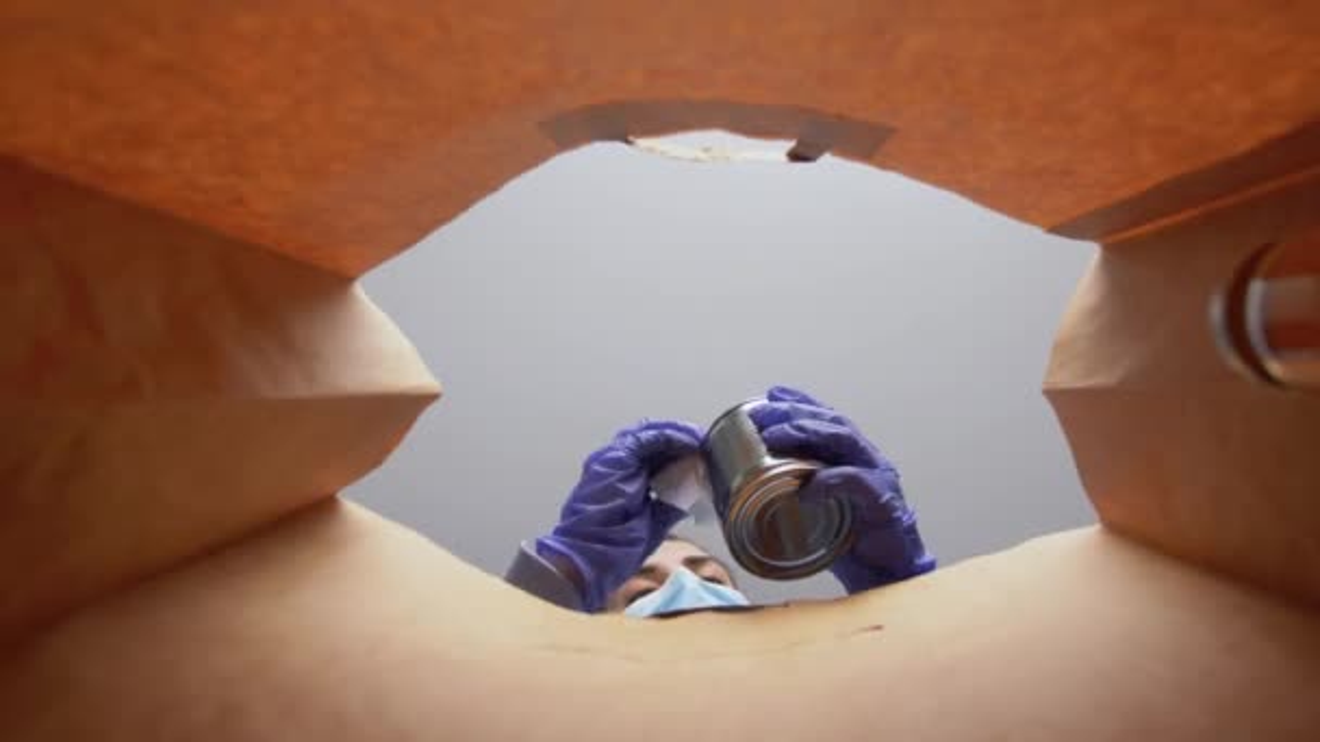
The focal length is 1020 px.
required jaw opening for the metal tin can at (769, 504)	74mm
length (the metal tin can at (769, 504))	117mm
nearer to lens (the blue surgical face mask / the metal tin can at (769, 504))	the metal tin can
